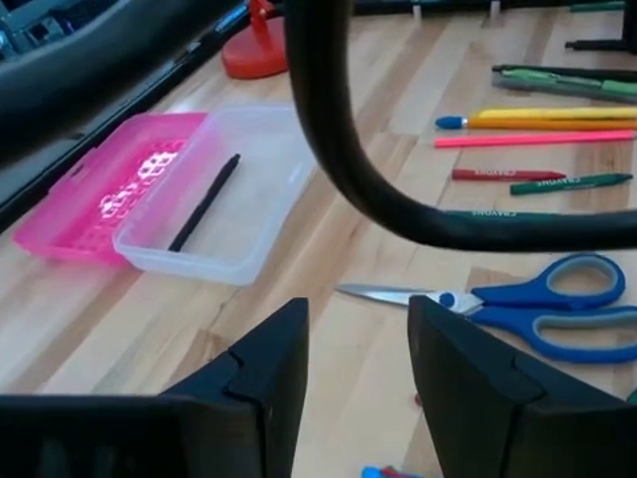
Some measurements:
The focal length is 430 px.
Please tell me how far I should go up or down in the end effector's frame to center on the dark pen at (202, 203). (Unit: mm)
49 mm down
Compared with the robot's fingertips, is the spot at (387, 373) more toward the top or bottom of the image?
bottom
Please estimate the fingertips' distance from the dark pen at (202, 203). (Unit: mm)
about 329 mm
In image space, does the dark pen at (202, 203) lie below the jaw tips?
no
